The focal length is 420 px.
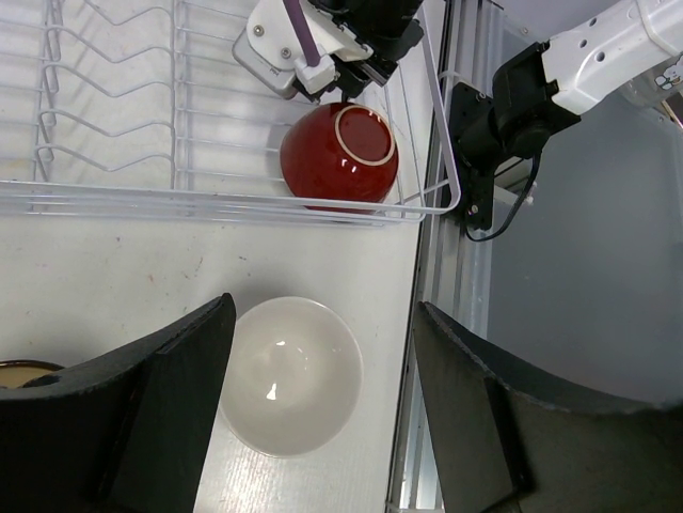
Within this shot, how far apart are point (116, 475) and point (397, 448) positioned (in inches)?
14.50

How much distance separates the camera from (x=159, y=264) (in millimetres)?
352

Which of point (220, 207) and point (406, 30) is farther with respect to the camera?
point (220, 207)

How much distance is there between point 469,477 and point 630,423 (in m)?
0.052

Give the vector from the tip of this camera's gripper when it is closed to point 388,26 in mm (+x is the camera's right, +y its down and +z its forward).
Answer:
(38, -172, 125)

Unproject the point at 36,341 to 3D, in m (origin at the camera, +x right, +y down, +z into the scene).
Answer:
(-0.223, 0.060, 0.303)

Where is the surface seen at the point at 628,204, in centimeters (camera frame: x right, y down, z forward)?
(45.9, -8.7, 65.8)

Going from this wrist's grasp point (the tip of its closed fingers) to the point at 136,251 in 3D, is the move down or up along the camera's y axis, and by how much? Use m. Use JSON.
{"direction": "up", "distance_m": 0.024}

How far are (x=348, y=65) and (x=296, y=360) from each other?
0.810ft

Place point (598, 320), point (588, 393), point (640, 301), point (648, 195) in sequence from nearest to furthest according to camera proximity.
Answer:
point (588, 393)
point (598, 320)
point (640, 301)
point (648, 195)

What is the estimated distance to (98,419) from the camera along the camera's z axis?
0.222ft

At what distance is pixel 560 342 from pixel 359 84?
414 mm

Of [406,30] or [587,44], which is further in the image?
[587,44]

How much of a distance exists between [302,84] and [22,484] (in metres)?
0.238

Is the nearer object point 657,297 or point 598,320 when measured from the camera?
point 598,320

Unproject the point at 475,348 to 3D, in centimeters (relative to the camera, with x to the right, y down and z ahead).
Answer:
(3.2, 2.1, 9.8)

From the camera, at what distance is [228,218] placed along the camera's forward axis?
0.387 m

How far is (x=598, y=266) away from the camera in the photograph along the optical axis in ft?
1.927

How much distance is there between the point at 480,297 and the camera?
1.582 feet

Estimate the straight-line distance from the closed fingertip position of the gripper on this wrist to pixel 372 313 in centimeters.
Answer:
27.8

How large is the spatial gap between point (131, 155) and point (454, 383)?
361 millimetres

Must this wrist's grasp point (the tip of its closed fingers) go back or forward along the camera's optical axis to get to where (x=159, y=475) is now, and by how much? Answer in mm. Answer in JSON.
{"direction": "back", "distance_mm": 59}

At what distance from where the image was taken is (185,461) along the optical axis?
0.105 metres

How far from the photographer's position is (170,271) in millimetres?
354

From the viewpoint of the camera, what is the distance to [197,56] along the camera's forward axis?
16.21 inches

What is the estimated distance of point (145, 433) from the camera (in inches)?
3.30

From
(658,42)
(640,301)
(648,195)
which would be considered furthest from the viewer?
(648,195)
